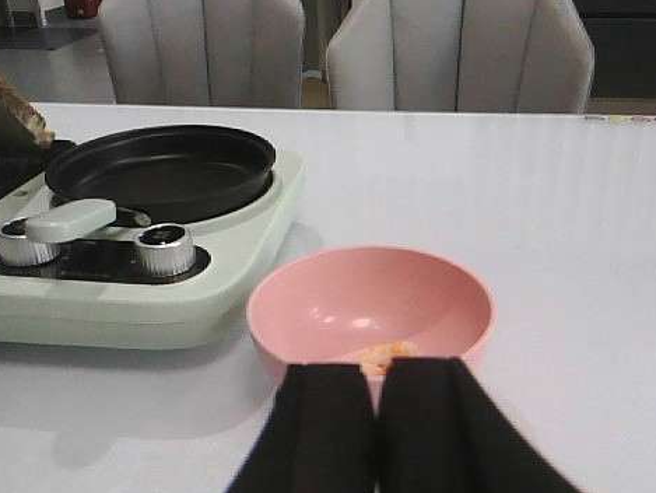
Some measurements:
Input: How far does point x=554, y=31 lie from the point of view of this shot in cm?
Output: 117.4cm.
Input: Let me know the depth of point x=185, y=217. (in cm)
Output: 46.0cm.
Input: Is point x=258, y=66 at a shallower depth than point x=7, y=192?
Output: No.
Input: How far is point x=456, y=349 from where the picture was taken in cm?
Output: 38.0cm.
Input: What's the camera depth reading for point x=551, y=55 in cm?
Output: 118.2cm.
